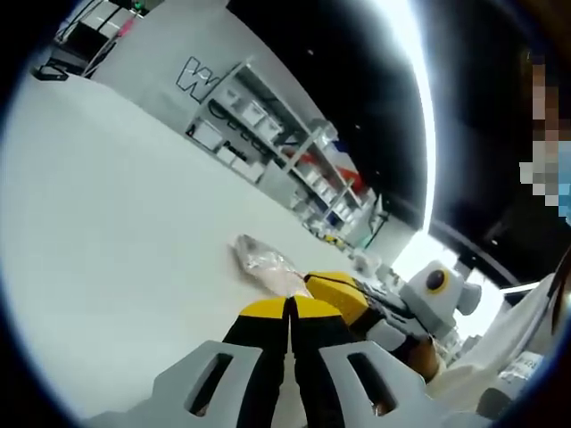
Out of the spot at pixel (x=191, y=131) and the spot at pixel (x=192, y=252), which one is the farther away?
The spot at pixel (x=191, y=131).

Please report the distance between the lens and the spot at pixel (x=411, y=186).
4.08m.

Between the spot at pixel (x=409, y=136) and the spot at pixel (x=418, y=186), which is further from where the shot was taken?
The spot at pixel (x=418, y=186).

